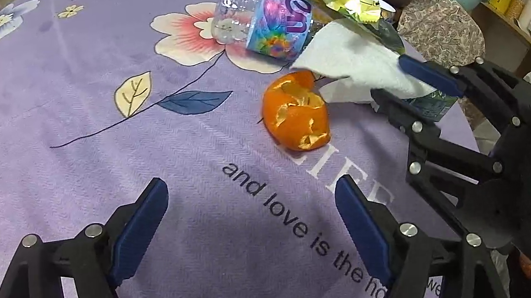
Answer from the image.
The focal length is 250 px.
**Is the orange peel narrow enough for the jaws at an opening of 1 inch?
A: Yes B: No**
B

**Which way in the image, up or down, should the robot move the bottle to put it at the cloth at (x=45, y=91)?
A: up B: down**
B

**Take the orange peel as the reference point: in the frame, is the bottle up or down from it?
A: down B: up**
B

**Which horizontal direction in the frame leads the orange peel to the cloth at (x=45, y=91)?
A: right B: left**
B

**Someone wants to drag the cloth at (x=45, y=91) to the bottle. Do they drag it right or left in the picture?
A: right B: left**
A

